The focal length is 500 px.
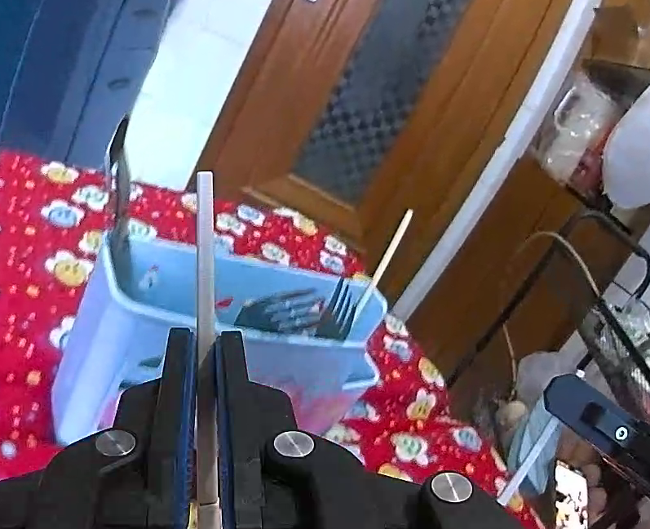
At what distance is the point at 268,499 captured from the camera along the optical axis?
0.251ft

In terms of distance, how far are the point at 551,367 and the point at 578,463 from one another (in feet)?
0.548

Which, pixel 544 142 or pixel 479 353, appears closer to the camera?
pixel 479 353

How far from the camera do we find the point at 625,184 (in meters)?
0.773

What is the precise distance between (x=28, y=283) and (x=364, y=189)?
1.449m

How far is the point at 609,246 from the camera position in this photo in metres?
0.870

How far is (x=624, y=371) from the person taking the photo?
0.474m

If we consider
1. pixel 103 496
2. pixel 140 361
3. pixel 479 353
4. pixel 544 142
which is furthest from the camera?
pixel 544 142

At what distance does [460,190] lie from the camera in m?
1.662

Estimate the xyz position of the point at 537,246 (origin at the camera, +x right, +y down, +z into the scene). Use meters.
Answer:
(0.555, -0.033, 1.225)

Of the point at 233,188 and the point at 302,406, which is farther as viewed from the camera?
the point at 233,188

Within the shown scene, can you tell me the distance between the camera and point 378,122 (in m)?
1.586

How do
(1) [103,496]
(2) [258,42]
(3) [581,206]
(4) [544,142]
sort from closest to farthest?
(1) [103,496] → (3) [581,206] → (4) [544,142] → (2) [258,42]

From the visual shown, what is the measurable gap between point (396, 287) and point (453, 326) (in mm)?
386

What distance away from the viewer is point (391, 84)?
1528mm

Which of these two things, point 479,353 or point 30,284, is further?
point 479,353

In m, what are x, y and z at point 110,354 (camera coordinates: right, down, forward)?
(-0.096, 0.043, 0.214)

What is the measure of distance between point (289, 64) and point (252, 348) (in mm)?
1424

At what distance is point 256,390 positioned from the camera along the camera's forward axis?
10.1cm

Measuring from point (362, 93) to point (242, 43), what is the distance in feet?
1.372

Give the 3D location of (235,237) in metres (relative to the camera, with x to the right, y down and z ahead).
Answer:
(-0.095, -0.029, 0.532)

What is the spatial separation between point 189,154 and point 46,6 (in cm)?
90.1

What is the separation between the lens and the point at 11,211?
1.181ft
